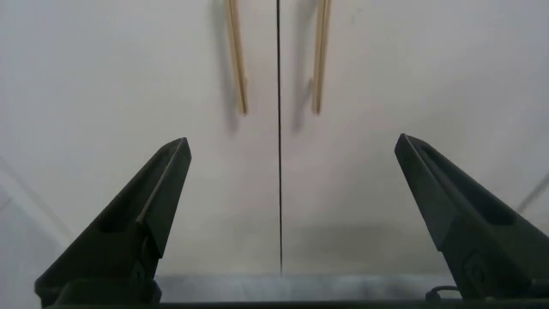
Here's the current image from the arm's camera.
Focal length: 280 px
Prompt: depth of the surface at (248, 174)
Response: That's 375 mm.

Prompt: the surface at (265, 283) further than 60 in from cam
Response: no

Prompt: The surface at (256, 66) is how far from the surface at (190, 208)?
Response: The distance is about 248 mm.

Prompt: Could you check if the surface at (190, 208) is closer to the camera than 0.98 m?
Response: yes

